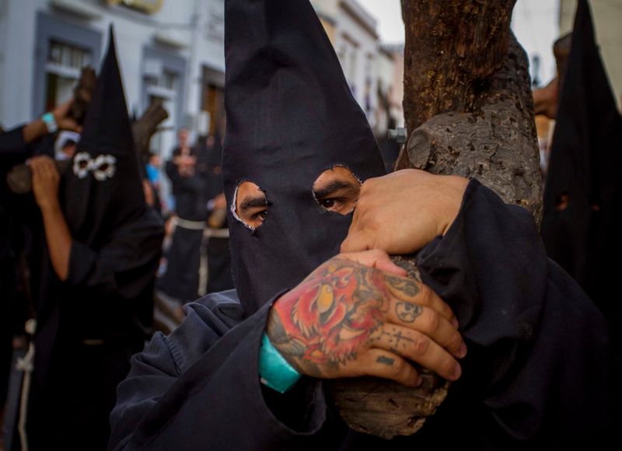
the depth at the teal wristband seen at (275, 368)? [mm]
It's 1034 mm away.
